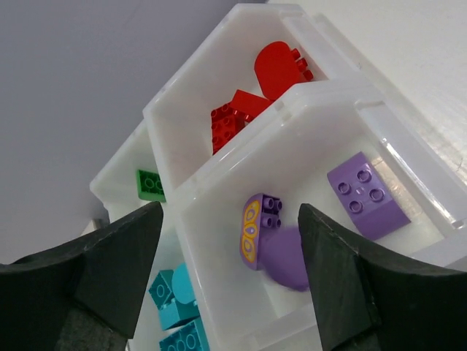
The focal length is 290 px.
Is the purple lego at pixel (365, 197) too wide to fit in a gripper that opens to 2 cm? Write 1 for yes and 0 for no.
1

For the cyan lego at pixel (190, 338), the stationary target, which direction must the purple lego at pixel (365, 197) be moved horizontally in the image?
Left.

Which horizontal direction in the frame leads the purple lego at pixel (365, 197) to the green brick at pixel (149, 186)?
Left.

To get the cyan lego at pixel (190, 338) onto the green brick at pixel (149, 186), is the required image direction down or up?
Up.

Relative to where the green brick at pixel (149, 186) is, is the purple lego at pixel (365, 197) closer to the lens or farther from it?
Closer.

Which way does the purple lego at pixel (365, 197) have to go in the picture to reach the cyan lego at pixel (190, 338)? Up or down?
Down.

